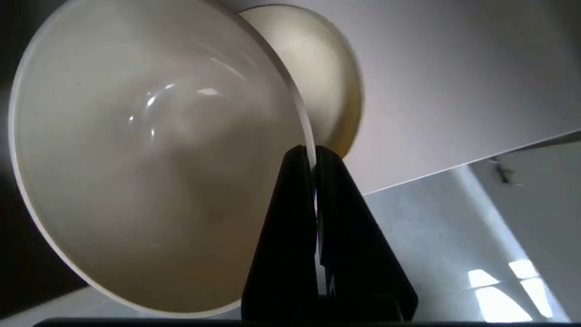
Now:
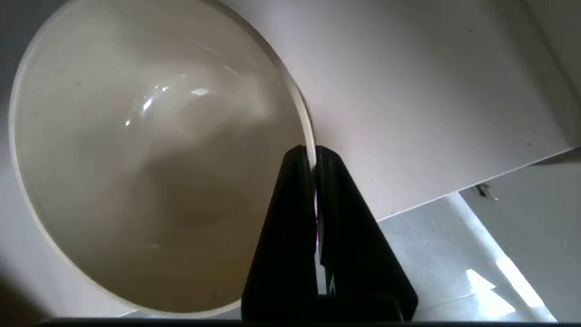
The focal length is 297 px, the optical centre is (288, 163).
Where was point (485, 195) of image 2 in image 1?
[507, 182]
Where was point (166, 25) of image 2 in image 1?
out of view
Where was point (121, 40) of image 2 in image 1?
out of view
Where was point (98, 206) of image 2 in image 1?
[162, 141]
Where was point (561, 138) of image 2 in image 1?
out of view
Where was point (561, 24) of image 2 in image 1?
out of view
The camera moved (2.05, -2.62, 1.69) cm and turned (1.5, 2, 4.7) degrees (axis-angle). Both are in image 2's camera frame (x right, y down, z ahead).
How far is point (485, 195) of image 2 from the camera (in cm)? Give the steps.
Same point in image 1: (507, 182)
Lens distortion: small
Corrected for the turn = (507, 182) rotated by (-1.5, -2, -4.7) degrees = (493, 172)
Parallax in y = 172 - 195 = -23 px
Pixels from centre = 172 - 163 = 9 px
Depth = (focal length * move down - pixels from centre * move ahead) / parallax = (297 * (-2.62) - 9 * 1.69) / (-23) = (-778.14 - 15.21) / (-23) = -793.35 / (-23) = 34.5 cm
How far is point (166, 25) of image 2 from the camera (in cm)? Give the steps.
Same point in image 1: out of view, so can't triangulate
Depth by eye ~ 14.6 cm
